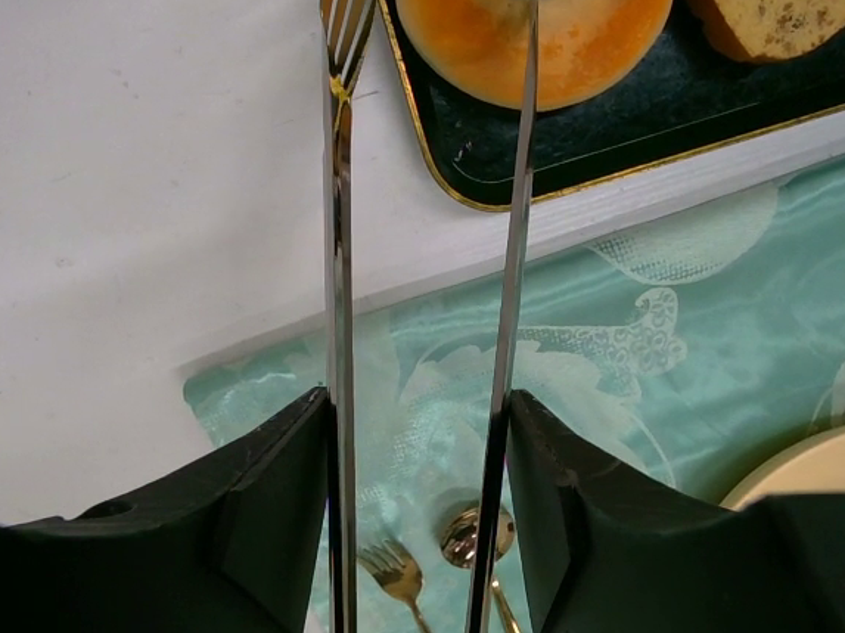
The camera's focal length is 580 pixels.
The gripper is, relative to the bread at <539, 42> in this image, on the left.
Vertical direction of the tray at <671, 108> from the toast slice at <774, 12> in the frame: down
Compared with the jaws, the toast slice at <774, 12> is further to the right in the image.
